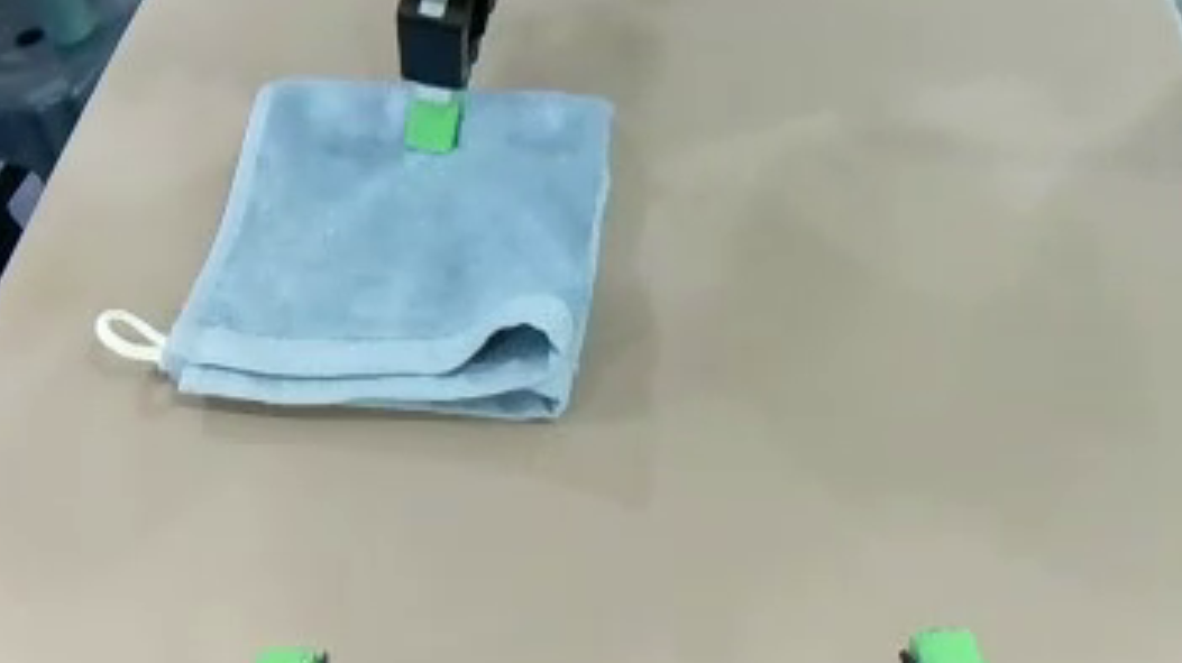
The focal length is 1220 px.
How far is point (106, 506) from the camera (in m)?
0.45
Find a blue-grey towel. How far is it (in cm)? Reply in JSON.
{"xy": [385, 277], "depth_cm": 51.3}
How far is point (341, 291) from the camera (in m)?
0.51
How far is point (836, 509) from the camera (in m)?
0.46
